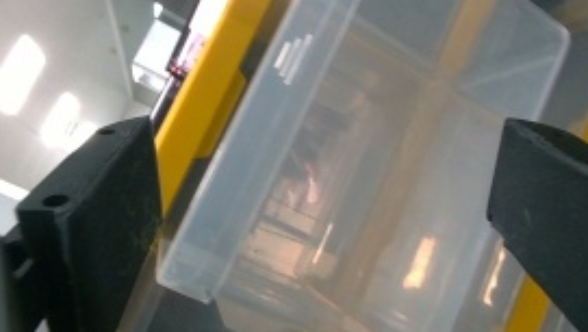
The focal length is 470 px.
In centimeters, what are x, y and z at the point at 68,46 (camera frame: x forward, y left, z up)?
(276.9, 131.5, 69.3)

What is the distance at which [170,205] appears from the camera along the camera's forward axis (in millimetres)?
192

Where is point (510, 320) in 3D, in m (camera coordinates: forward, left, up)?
(0.234, -0.110, -0.078)

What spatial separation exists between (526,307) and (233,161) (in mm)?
195

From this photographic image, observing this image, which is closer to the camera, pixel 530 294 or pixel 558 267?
pixel 558 267

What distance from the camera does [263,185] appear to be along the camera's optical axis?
0.11m

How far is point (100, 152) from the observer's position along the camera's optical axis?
0.09 m

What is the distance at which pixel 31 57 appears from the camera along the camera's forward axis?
2637 millimetres

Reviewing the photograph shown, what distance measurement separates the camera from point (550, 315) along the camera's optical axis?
0.767ft

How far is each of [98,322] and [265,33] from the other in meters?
0.15

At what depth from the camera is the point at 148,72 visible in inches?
120.54

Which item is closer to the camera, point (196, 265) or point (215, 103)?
point (196, 265)

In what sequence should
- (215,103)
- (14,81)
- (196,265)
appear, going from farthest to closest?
(14,81)
(215,103)
(196,265)

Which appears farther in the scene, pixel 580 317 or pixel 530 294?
pixel 530 294

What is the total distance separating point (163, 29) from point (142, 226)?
3.26m

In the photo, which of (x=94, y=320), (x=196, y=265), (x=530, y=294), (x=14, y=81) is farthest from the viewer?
(x=14, y=81)

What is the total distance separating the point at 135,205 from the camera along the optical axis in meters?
0.10

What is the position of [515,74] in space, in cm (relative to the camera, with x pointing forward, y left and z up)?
(15.5, -7.2, 3.0)

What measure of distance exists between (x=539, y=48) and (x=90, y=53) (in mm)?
3059

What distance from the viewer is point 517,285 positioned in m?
0.24

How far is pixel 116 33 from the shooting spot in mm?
3003

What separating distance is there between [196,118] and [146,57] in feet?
10.10

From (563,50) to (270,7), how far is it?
4.53 inches
